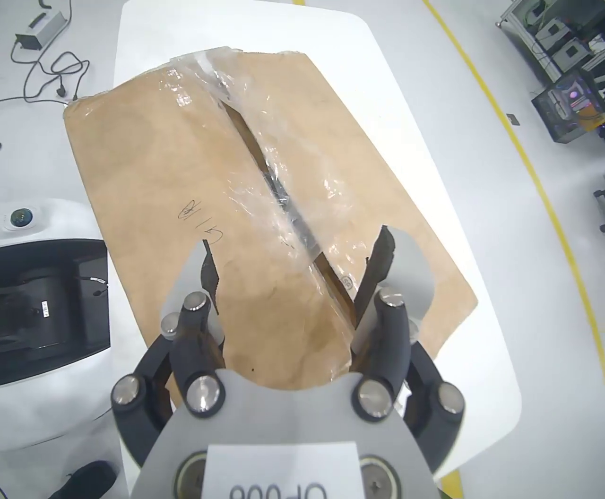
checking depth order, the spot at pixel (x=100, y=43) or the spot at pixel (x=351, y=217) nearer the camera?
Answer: the spot at pixel (x=351, y=217)
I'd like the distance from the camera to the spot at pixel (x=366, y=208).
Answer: about 0.20 metres
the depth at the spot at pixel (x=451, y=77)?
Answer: about 1.64 metres
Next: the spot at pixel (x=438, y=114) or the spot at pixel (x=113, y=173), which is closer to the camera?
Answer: the spot at pixel (x=113, y=173)
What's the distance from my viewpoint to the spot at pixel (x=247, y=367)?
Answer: about 0.15 metres
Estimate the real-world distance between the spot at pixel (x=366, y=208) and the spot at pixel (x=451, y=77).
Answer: about 2.24 metres
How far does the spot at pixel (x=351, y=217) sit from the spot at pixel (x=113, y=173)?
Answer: about 0.19 metres
